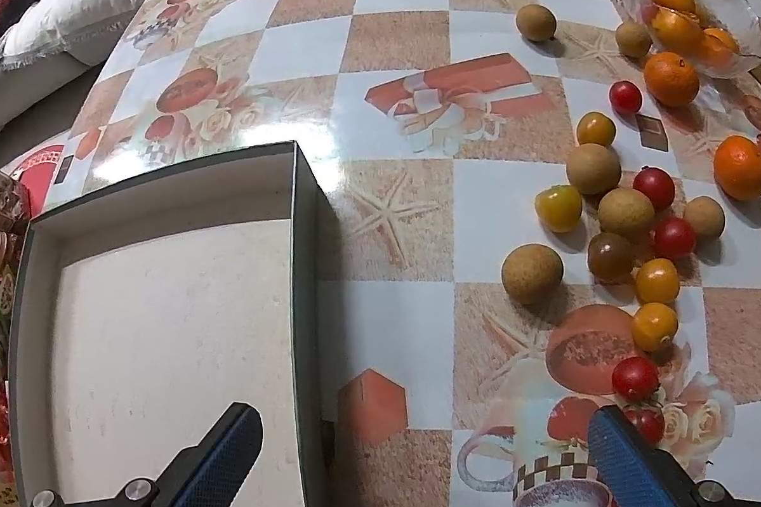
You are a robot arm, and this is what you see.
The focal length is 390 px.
Shove the yellow cherry tomato at (657, 280) away from the tan round fruit at (533, 268): does it go left or right in this picture? right
Which way does the yellow cherry tomato at (657, 280) slide in the picture if it's pulled toward the tan round fruit at (533, 268), right or left? left
To centre the white tray at (166, 294) in a zoomed-in view, which direction should the view window pan, left or right? left
